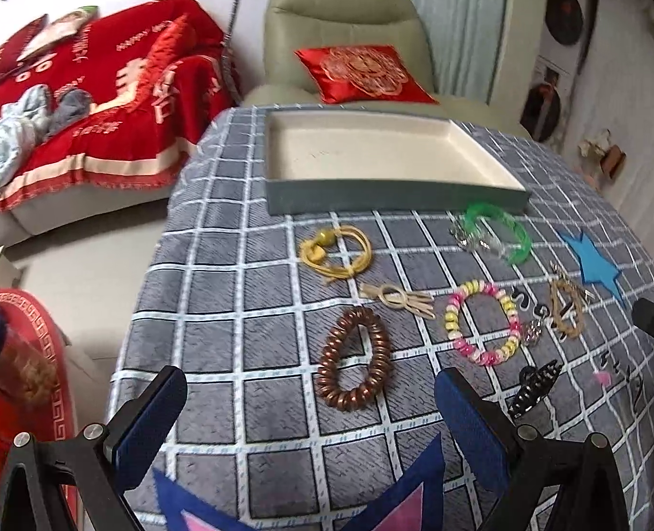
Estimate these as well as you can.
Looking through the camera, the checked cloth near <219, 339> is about 16.9 centimeters away.
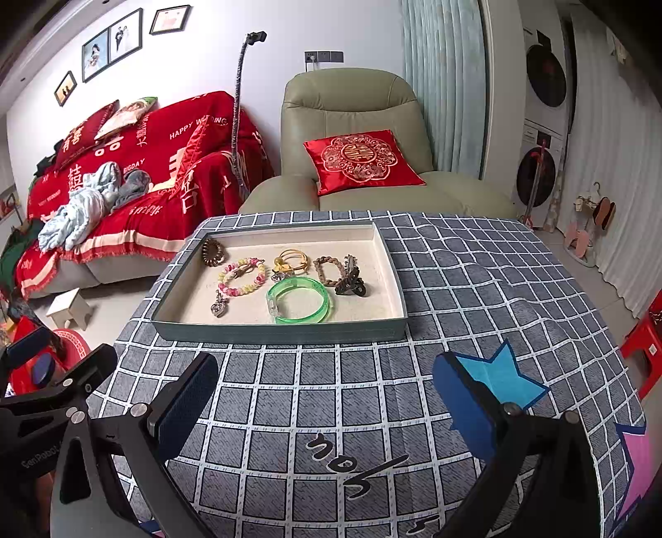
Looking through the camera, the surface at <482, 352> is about 23.2 centimeters away.
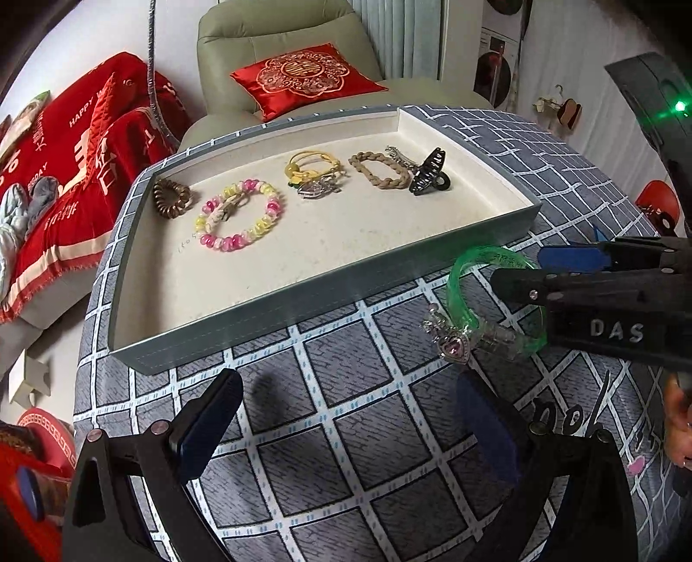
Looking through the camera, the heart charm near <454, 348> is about 12.8 centimeters away.
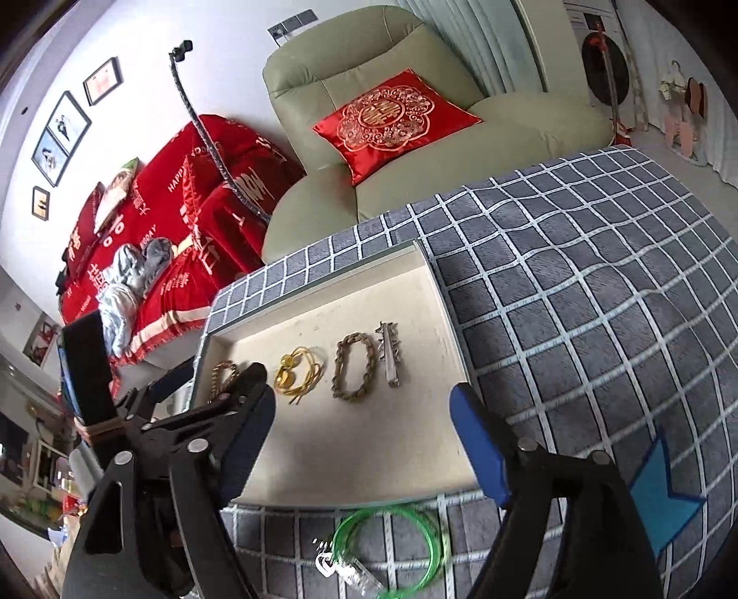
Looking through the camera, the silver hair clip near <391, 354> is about 22.5 centimeters away.
